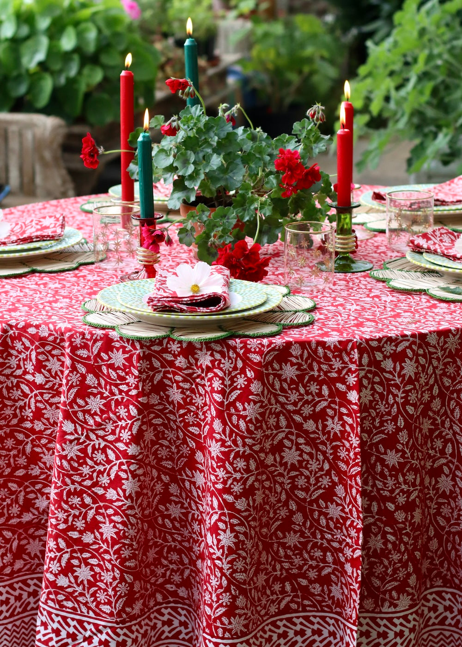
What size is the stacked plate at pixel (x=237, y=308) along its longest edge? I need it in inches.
approx. 11.1 inches
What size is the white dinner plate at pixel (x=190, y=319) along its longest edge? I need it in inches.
approx. 10.9 inches
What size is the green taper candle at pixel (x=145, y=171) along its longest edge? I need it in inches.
approx. 6.8 inches
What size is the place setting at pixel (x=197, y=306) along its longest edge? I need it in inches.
approx. 14.2 inches
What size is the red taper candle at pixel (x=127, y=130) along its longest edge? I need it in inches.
approx. 11.1 inches
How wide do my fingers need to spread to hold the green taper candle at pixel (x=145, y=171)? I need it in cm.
approx. 2.3 centimeters
